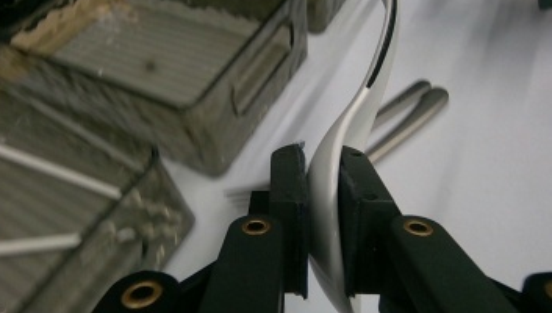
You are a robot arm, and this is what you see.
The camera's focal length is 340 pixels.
far object the surface at (449, 201) vs the white spoon at (354, 121): The surface at (449, 201).
depth to the surface at (119, 235): 16 centimeters.
depth of the surface at (527, 188): 22 centimeters.
line length the white spoon at (354, 121) to the surface at (119, 235): 12 centimeters.
depth of the surface at (491, 243): 20 centimeters.
spatial distance the surface at (491, 243) to the surface at (13, 24): 43 centimeters.
farthest of the surface at (296, 257) and the surface at (13, 24): The surface at (13, 24).
